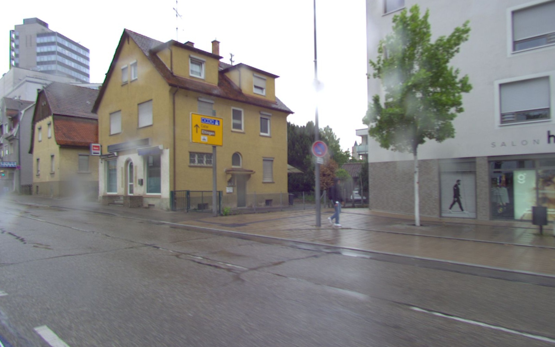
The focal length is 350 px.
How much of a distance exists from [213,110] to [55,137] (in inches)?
708

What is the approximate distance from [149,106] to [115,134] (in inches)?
176

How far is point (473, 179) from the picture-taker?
52.7 feet

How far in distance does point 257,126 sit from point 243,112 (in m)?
1.50

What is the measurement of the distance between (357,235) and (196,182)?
1152 cm

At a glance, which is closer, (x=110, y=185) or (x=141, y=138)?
(x=141, y=138)

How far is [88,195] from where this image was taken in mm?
25885

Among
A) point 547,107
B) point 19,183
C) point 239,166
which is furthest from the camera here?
point 19,183

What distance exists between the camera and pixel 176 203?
61.4 feet

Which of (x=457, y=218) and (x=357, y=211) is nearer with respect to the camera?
(x=457, y=218)

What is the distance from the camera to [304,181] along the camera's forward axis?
115 ft

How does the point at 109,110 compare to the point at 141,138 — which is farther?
the point at 109,110

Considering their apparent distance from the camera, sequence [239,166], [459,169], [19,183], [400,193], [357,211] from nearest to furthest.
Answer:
[459,169], [400,193], [357,211], [239,166], [19,183]

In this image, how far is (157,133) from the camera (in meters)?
19.3

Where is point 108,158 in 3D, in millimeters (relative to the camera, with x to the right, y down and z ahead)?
(-11235, -1005, 22969)

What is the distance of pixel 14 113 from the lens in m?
45.0

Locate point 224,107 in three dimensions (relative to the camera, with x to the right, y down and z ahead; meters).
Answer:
(-3.34, -4.00, 21.68)

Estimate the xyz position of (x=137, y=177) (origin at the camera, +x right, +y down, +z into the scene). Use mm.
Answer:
(-8422, 225, 20751)

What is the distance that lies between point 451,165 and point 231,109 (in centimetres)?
1307

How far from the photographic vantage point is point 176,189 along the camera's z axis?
18.8m

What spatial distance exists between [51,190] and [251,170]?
19975 mm

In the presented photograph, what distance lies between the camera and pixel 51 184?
3088 centimetres

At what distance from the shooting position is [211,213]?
19819 mm
